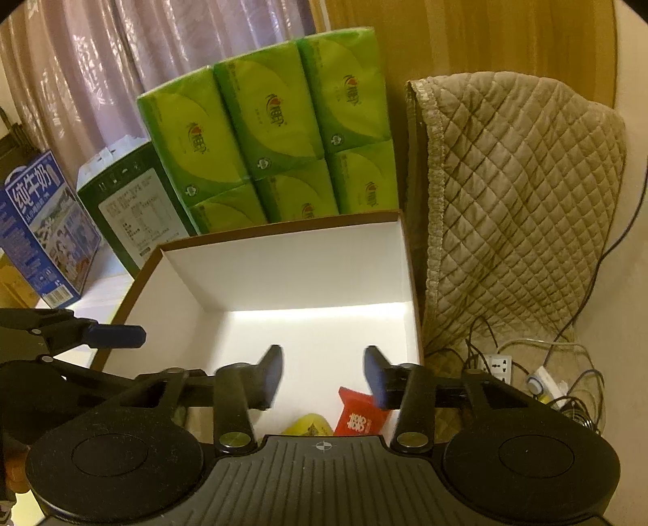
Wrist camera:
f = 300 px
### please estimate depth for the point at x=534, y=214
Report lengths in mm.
398

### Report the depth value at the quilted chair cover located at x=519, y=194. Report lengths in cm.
37.4

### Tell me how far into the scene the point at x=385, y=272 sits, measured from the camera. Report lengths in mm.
285

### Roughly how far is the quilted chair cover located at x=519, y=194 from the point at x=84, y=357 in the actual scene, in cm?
71.2

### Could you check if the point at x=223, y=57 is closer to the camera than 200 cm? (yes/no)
Yes

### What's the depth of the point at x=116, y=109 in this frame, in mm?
1031

